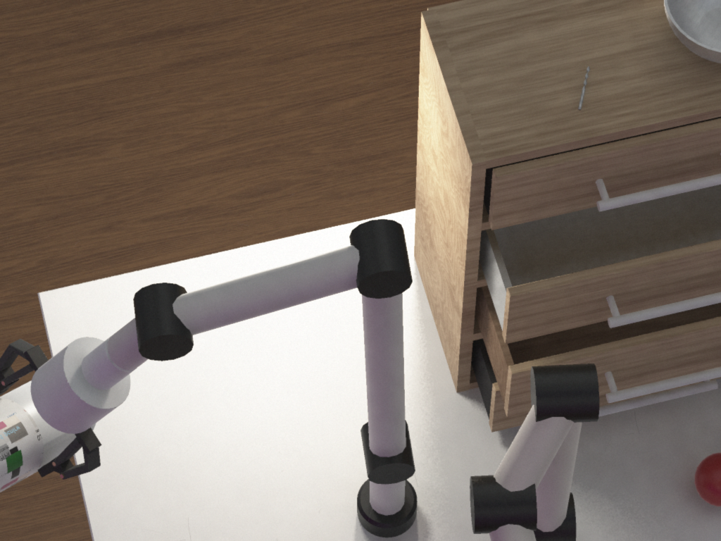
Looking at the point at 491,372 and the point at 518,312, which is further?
the point at 491,372

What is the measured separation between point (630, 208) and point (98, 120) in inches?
65.46

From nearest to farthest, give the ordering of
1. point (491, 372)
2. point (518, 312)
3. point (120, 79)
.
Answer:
1. point (518, 312)
2. point (491, 372)
3. point (120, 79)

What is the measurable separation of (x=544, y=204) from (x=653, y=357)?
0.260m

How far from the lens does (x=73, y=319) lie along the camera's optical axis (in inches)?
119.54

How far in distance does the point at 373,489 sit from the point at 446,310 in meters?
0.239

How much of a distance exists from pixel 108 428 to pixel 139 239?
3.984 ft

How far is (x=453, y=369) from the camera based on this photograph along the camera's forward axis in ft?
9.748

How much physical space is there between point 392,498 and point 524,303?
1.058 feet

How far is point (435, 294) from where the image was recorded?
9.762 ft

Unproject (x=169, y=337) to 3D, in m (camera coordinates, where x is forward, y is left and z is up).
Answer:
(2.386, 0.184, -0.064)

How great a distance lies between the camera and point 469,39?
8.576 ft

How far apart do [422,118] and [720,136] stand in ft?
1.189

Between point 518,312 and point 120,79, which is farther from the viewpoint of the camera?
point 120,79

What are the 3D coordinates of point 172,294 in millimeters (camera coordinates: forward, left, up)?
(2408, 182, -23)

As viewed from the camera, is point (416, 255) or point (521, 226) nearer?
point (521, 226)

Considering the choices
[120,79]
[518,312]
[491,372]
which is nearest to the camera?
[518,312]

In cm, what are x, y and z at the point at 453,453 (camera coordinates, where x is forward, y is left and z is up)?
(294.5, -11.1, -21.7)

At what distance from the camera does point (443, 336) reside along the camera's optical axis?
2.990 metres

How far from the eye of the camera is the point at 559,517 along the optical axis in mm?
2747

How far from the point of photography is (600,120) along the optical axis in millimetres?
2563

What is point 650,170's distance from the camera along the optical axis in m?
2.618

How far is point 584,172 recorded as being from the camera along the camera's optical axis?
2587 millimetres
